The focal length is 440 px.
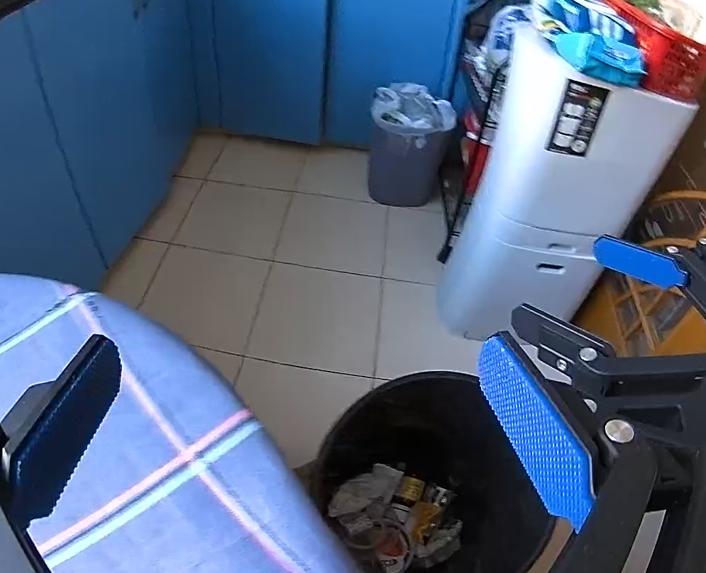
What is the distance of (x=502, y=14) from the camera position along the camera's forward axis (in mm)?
746

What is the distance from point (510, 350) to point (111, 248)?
43.65 inches

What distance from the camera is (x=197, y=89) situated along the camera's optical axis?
132.2 cm

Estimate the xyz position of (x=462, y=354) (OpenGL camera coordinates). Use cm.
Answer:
(26.6, -16.8, -103.6)

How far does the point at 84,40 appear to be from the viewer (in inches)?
25.78

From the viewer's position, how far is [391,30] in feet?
3.683

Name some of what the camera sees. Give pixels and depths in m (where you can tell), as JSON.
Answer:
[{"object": "black trash bin", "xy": [365, 432]}, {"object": "red basket", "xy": [670, 49]}, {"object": "white appliance", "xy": [570, 206], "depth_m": 0.735}, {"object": "blue checked tablecloth", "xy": [159, 510], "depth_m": 0.229}, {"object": "plastic liner", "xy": [414, 109], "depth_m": 1.145}]

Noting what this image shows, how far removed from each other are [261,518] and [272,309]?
0.837 metres

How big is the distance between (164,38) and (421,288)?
0.990 meters

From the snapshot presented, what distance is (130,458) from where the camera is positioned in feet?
0.808

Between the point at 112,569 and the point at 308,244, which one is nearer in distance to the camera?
the point at 112,569

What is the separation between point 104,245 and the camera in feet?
3.160

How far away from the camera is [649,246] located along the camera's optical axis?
2.583 ft

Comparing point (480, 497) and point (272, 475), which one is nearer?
point (272, 475)

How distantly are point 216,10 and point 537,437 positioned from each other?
1395 millimetres

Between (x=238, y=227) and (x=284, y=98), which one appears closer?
(x=238, y=227)

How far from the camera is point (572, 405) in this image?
0.084 meters

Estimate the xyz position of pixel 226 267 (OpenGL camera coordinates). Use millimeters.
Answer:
(-331, 46, -1120)
